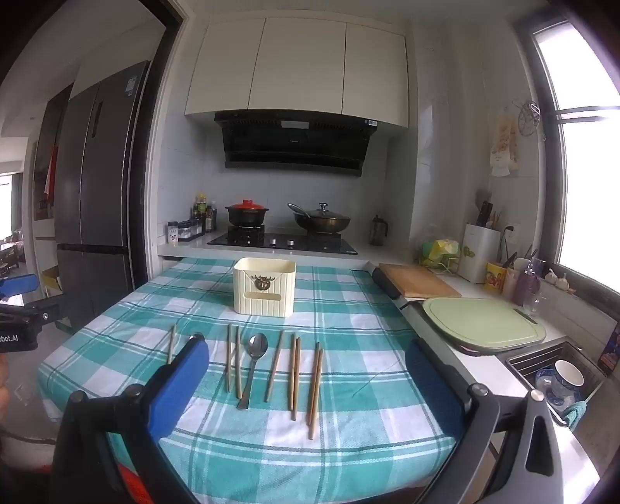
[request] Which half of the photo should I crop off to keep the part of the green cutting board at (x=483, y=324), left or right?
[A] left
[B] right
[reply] A
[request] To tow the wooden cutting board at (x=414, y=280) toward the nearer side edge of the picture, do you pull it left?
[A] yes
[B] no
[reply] B
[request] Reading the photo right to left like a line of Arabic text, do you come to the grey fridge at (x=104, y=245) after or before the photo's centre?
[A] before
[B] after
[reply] B
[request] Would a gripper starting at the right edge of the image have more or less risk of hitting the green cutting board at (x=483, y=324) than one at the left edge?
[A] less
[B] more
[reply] B
